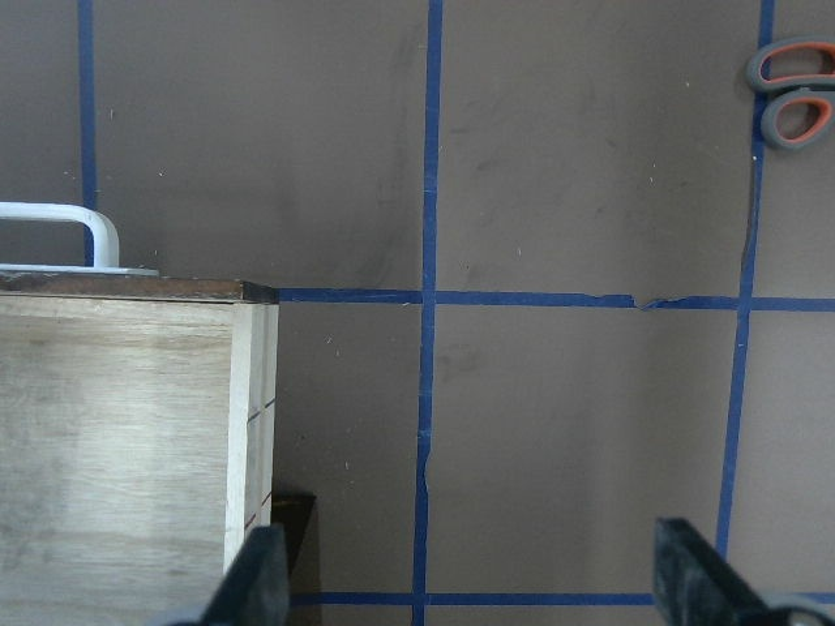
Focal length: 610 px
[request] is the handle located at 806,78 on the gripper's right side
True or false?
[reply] True
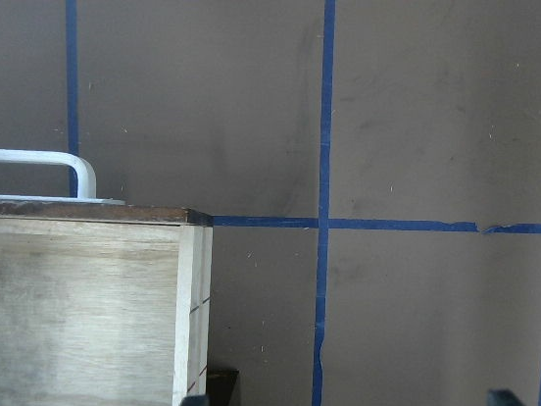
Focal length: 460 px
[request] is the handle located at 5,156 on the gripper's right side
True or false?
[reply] False
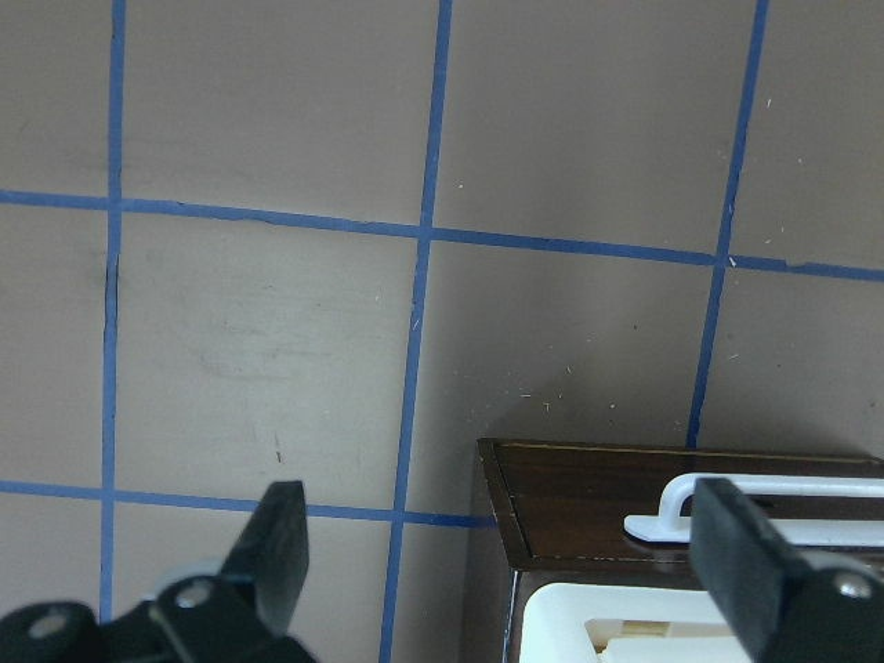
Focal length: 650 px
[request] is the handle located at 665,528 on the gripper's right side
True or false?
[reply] True
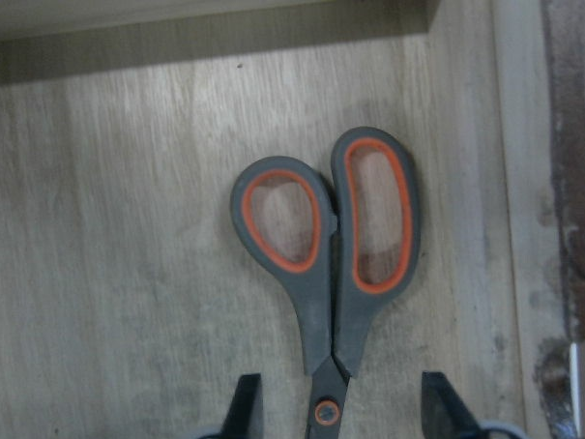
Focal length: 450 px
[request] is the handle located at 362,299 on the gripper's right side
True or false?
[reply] True
